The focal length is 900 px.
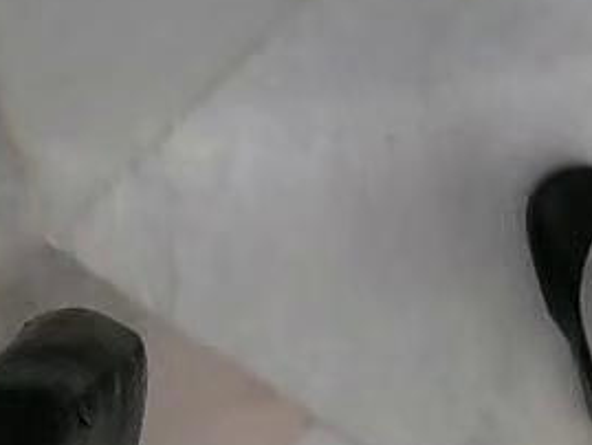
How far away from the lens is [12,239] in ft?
2.189

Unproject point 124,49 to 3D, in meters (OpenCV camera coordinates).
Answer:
(-0.119, -0.119, 0.639)

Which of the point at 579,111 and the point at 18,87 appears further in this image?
the point at 18,87

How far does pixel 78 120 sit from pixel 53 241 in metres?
0.090

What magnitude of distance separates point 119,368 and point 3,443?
0.022m

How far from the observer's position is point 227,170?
24.94 inches

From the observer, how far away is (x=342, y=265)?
0.625m

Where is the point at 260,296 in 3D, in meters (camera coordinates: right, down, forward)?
(-0.024, 0.054, 0.637)

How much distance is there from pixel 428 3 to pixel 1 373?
0.557m

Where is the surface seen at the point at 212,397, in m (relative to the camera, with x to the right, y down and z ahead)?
(-0.061, 0.130, 0.651)

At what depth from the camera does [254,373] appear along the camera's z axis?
25.33 inches

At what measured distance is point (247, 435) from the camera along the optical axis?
0.649 m

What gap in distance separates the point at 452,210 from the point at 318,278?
0.105m

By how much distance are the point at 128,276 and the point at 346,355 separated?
169 millimetres

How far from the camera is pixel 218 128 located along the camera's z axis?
632mm

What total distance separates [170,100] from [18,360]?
56.6cm

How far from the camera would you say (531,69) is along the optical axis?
0.593 meters

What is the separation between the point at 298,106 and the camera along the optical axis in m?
0.621

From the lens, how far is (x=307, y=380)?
0.637 metres
